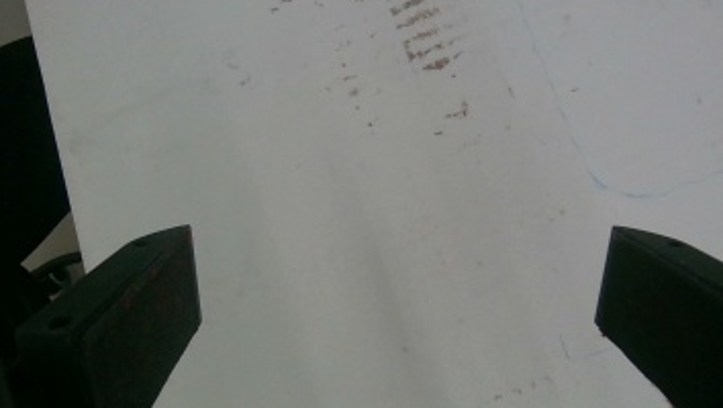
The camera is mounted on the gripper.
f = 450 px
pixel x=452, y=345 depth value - 24.9 cm.
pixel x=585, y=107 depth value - 27.3 cm.
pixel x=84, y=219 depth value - 26.4 cm.
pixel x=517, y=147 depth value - 26.9 cm.
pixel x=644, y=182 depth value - 26.5 cm.
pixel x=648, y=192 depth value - 26.4 cm.
